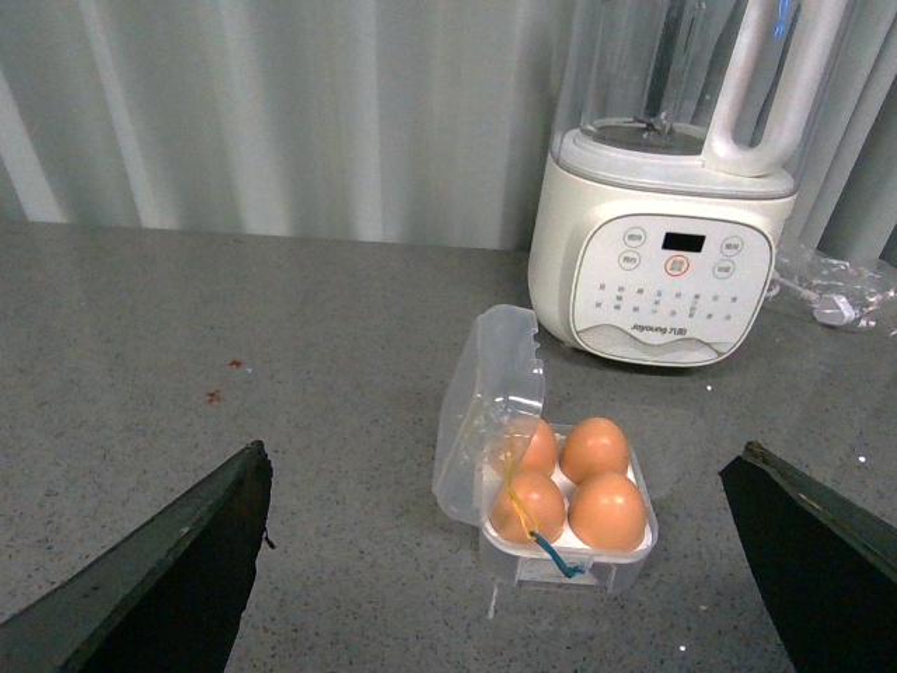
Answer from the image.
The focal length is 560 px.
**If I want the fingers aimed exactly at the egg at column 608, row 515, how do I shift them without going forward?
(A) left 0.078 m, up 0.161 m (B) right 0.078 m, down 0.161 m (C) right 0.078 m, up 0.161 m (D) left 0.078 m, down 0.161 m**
(B) right 0.078 m, down 0.161 m

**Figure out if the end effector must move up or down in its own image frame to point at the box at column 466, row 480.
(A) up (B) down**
(B) down

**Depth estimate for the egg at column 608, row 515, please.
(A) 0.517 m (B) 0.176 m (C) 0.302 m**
(C) 0.302 m

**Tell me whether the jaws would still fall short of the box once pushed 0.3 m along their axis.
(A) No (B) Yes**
(A) No

